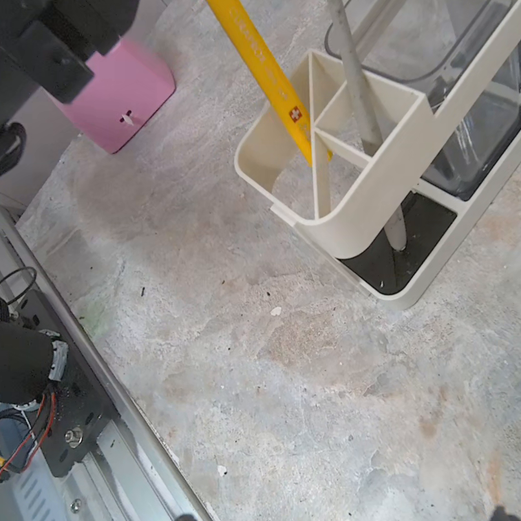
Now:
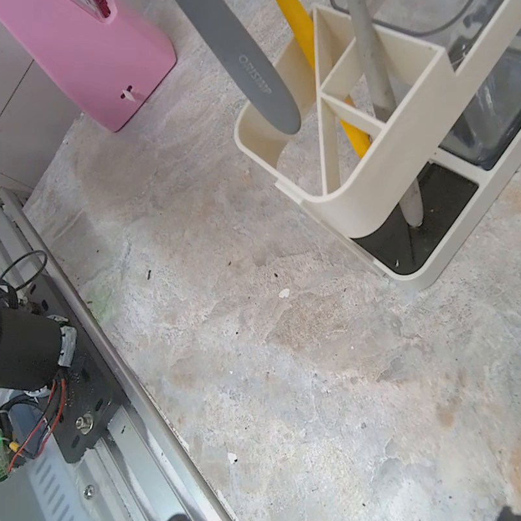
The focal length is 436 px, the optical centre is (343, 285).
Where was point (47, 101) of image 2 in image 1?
[45, 122]
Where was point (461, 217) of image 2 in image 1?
[441, 242]
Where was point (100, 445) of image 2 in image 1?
[88, 459]
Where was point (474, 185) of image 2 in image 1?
[453, 214]
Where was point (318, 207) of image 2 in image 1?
[310, 229]
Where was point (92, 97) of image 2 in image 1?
[92, 120]
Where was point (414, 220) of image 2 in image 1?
[398, 245]
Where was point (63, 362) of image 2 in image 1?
[54, 376]
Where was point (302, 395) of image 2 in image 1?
[292, 409]
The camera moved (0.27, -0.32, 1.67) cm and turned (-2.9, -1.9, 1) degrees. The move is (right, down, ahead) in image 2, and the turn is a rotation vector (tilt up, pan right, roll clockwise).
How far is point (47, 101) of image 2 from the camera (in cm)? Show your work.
Match in image 1: (45, 122)
Lens distortion: small, but non-square pixels can throw off triangulation
Depth ≈ 58.8 cm
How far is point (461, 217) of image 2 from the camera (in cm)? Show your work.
Match in image 1: (441, 242)
Lens distortion: small
Corrected for the turn = (441, 242) rotated by (2.9, 1.9, -1) degrees = (456, 217)
Disparity in x = 456 - 461 = -5 px, too small to triangulate
Depth ≈ 24.9 cm
